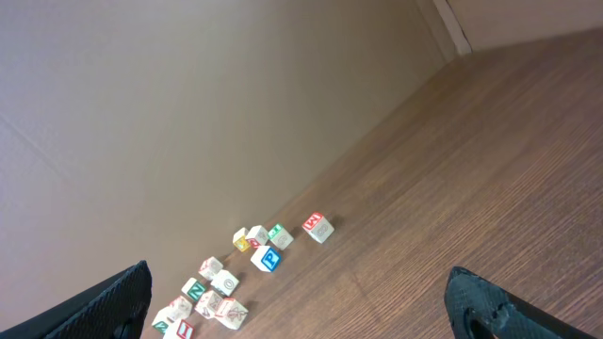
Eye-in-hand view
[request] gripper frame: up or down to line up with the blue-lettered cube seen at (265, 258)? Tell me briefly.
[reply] The gripper should go down.
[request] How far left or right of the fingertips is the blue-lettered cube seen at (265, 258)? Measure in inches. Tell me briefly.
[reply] About 2.2 inches to the left, I think.
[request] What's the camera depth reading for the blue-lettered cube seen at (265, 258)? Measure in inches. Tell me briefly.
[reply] Depth: 19.2 inches.
